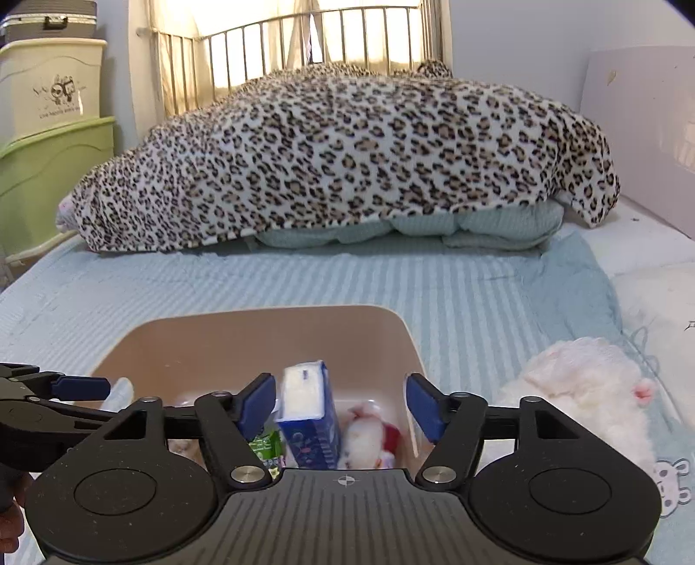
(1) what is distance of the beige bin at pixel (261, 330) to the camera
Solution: About 32.0 cm
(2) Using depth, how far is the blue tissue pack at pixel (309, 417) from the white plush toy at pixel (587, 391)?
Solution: About 21.1 cm
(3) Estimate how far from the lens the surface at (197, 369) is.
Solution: About 34.0 cm
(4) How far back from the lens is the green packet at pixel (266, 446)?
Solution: About 28.6 cm
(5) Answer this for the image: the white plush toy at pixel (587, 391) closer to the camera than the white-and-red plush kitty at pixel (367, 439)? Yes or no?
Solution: Yes
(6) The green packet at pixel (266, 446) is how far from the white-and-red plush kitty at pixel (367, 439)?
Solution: About 10.2 cm
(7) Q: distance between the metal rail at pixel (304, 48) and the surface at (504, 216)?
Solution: About 167.1 cm
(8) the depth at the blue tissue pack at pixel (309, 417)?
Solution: About 22.3 cm
